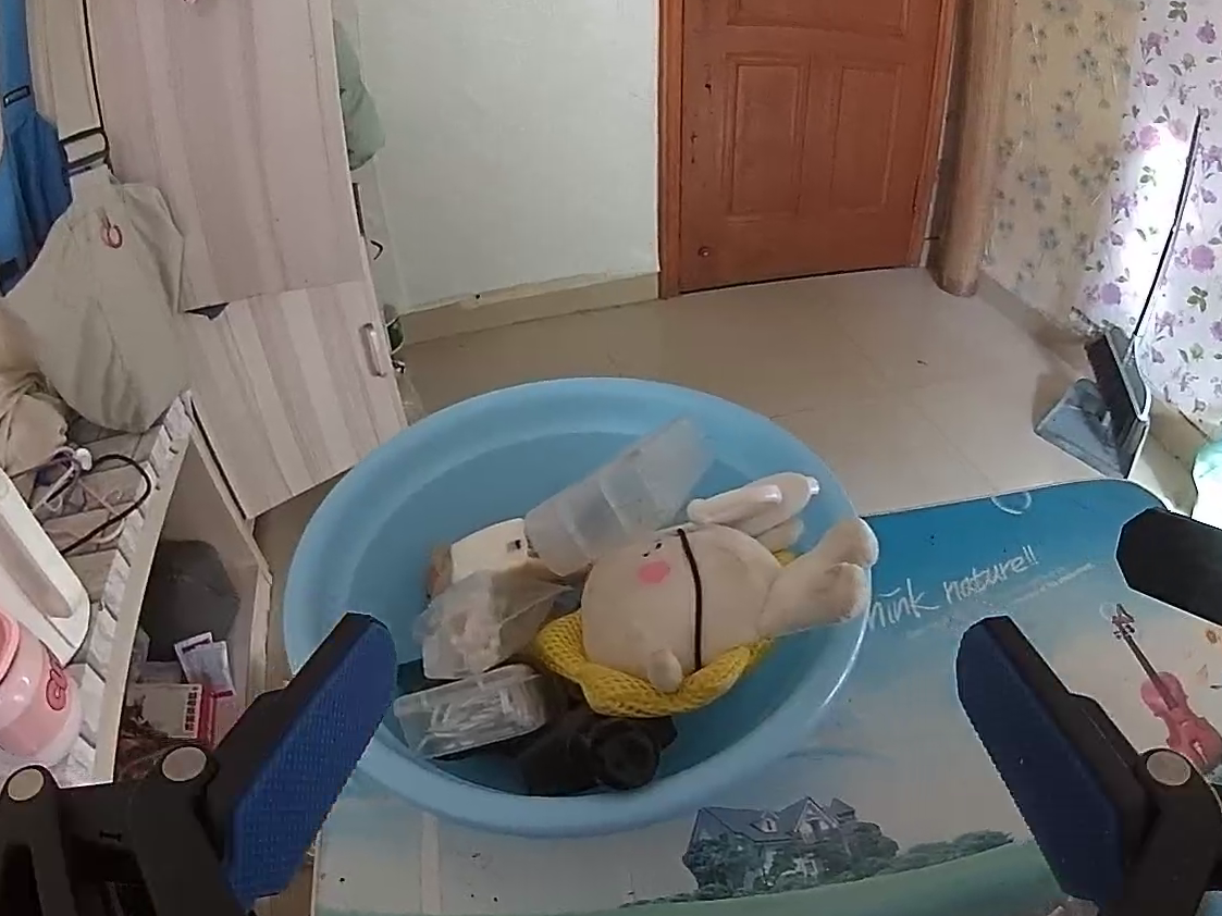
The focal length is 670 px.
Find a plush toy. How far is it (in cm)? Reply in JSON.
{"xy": [703, 590], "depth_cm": 22.4}
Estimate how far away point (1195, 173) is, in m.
1.074
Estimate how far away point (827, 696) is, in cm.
21.4
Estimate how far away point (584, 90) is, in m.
1.399
